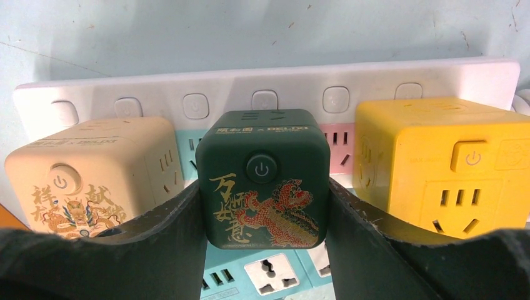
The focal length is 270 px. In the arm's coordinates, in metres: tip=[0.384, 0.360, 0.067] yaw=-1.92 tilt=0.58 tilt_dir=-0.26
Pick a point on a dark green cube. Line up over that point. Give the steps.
Dark green cube: at (262, 177)
Where the gripper would land: (266, 182)
Error right in the picture ≈ 0.001 m
Error up in the picture ≈ 0.017 m
Picture right, in the arm's axes = (cos(yaw), sin(yaw)) = (cos(-1.92), sin(-1.92)) = (-0.342, -0.940)
Picture up, in the arm's axes = (-sin(yaw), cos(yaw)) = (0.940, -0.342)
Move = error right · picture right + error up · picture up = 0.001 · (-0.342, -0.940) + 0.017 · (0.940, -0.342) = (0.016, -0.007) m
New position = tip + move = (0.384, 0.360) + (0.016, -0.007) = (0.400, 0.353) m
Distance to move = √(0.016² + (-0.007)²) = 0.017 m
Lined up to begin with (within 0.02 m)? 0.017 < 0.02, so yes
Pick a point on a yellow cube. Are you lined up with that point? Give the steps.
Yellow cube: at (437, 169)
Where the gripper would land: (266, 182)
Error right in the picture ≈ 0.071 m
Error up in the picture ≈ 0.023 m
Picture right, in the arm's axes = (cos(yaw), sin(yaw)) = (cos(-1.92), sin(-1.92)) = (-0.342, -0.940)
Picture up, in the arm's axes = (-sin(yaw), cos(yaw)) = (0.940, -0.342)
Move = error right · picture right + error up · picture up = 0.071 · (-0.342, -0.940) + 0.023 · (0.940, -0.342) = (-0.003, -0.075) m
New position = tip + move = (0.384, 0.360) + (-0.003, -0.075) = (0.381, 0.285) m
Distance to move = √((-0.003)² + (-0.075)²) = 0.075 m
Lined up (within 0.02 m)? 0.075 ≥ 0.02, so no
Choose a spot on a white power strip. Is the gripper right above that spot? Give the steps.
White power strip: at (262, 94)
Where the gripper would land: (266, 182)
Error right in the picture ≈ -0.004 m
Error up in the picture ≈ 0.045 m
Picture right, in the arm's axes = (cos(yaw), sin(yaw)) = (cos(-1.92), sin(-1.92)) = (-0.342, -0.940)
Picture up, in the arm's axes = (-sin(yaw), cos(yaw)) = (0.940, -0.342)
Move = error right · picture right + error up · picture up = -0.004 · (-0.342, -0.940) + 0.045 · (0.940, -0.342) = (0.044, -0.012) m
New position = tip + move = (0.384, 0.360) + (0.044, -0.012) = (0.428, 0.348) m
Distance to move = √(0.044² + (-0.012)²) = 0.046 m
Lined up (within 0.02 m)? 0.046 ≥ 0.02, so no
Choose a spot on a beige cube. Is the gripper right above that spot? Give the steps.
Beige cube: at (87, 181)
Where the gripper would land: (266, 182)
Error right in the picture ≈ -0.073 m
Error up in the picture ≈ 0.015 m
Picture right, in the arm's axes = (cos(yaw), sin(yaw)) = (cos(-1.92), sin(-1.92)) = (-0.342, -0.940)
Picture up, in the arm's axes = (-sin(yaw), cos(yaw)) = (0.940, -0.342)
Move = error right · picture right + error up · picture up = -0.073 · (-0.342, -0.940) + 0.015 · (0.940, -0.342) = (0.039, 0.063) m
New position = tip + move = (0.384, 0.360) + (0.039, 0.063) = (0.423, 0.423) m
Distance to move = √(0.039² + 0.063²) = 0.074 m
Lined up (within 0.02 m)? 0.074 ≥ 0.02, so no
